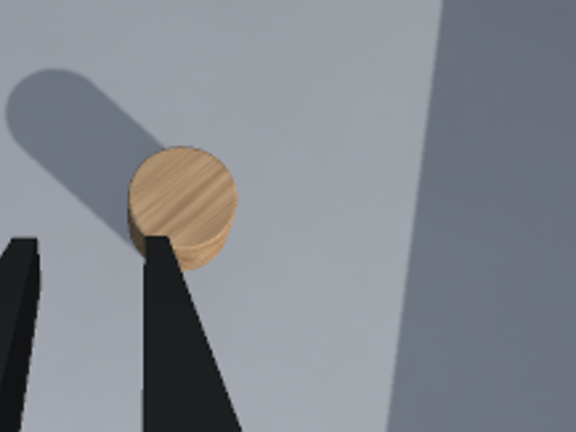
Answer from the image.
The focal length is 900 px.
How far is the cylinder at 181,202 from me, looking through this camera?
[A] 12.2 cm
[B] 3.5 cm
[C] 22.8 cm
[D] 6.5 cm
C
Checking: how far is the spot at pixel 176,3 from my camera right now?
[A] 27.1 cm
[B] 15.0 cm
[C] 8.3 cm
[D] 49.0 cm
A
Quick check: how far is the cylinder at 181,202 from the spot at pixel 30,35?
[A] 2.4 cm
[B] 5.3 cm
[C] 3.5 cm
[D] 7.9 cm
D
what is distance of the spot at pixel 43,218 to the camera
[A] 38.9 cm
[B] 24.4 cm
B
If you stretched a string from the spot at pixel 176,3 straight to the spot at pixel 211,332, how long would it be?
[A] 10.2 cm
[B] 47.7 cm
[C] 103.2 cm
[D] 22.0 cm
A
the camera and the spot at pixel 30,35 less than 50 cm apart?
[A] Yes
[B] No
A
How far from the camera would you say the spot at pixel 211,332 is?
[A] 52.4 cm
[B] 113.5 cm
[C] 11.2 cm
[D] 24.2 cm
D
